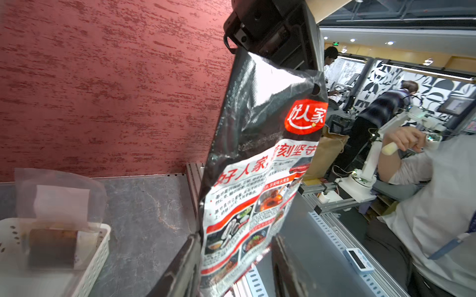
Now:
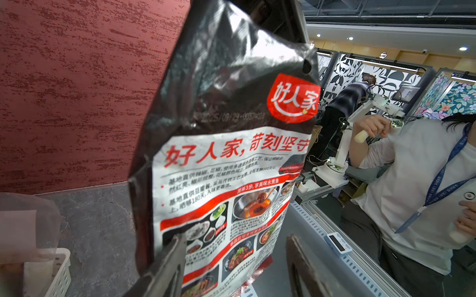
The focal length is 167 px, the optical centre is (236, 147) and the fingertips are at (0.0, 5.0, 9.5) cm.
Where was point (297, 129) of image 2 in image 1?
[306, 138]
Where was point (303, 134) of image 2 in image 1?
[311, 142]
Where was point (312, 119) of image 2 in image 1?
[319, 130]
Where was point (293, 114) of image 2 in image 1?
[303, 127]
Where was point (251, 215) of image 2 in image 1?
[264, 208]
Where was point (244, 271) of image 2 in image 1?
[256, 252]
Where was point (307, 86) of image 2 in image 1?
[316, 104]
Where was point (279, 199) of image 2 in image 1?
[288, 192]
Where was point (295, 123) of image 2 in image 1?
[305, 134]
